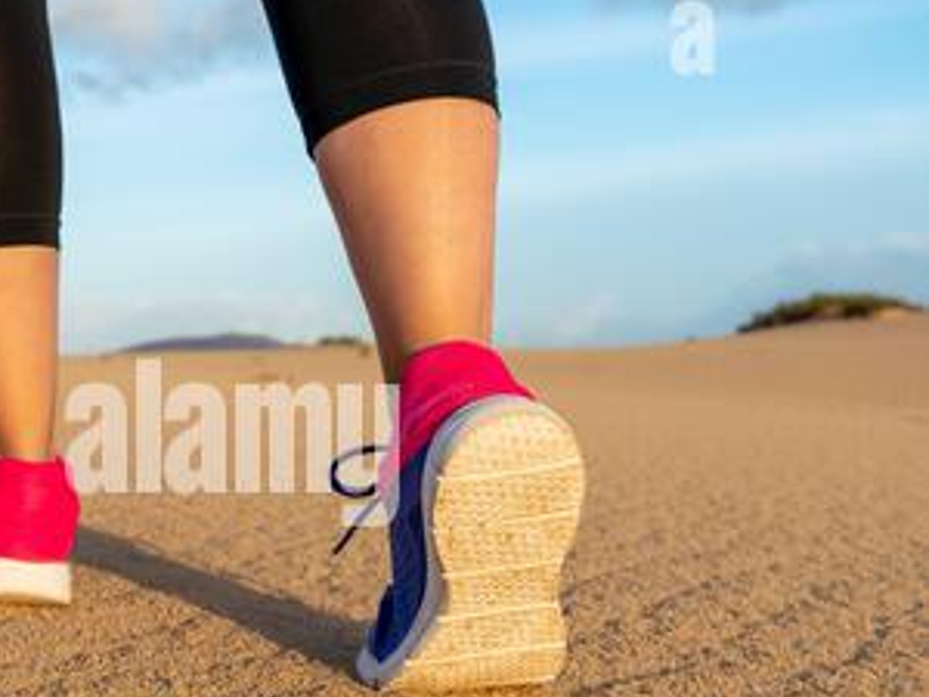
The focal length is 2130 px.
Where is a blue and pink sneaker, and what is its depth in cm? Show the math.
Location: (472, 528)
Edges: (466, 686), (481, 348)
Apparent size = sqrt((481 - 466)^2 + (686 - 348)^2) = 338 px
Actual size ≈ 19.6 cm
Distance = focal length * actual size / apparent size = 2130 * 19.6 / 338 = 123.5 cm
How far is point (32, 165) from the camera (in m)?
1.520
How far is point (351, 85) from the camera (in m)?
1.281
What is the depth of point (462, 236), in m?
1.271
